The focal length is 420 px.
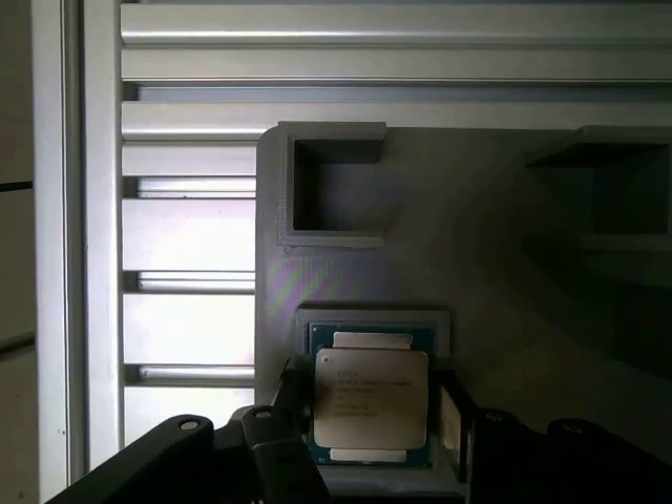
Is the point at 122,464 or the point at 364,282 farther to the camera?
the point at 364,282

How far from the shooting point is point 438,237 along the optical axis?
164mm

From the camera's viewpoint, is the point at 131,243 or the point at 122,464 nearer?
the point at 122,464

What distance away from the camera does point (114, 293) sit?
0.571 feet

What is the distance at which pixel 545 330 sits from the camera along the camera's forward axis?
165 millimetres

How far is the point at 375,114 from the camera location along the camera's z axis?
16.9cm

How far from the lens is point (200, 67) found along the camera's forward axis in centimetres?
17.0

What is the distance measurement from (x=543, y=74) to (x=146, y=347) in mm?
200

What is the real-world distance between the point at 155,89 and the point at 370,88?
0.089 m

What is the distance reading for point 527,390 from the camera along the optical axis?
16.7 cm

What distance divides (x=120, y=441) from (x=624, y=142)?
22.1 cm

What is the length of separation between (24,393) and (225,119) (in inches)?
58.59

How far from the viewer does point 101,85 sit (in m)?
0.170

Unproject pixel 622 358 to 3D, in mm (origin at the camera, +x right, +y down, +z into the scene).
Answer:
(115, 41, 165)

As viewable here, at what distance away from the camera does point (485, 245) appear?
16.4 centimetres

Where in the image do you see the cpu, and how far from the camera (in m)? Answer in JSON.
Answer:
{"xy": [370, 397], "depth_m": 0.154}

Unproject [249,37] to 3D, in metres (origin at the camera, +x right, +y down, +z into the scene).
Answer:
(-0.036, -0.090, 0.169)
